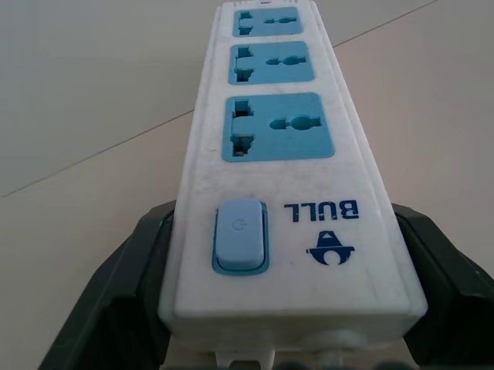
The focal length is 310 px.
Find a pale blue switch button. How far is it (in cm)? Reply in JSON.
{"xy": [239, 240], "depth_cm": 6.5}
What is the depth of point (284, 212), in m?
0.07
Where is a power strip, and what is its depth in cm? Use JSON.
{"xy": [289, 258], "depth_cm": 6.5}
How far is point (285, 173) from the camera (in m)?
0.07
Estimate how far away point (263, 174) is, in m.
0.07
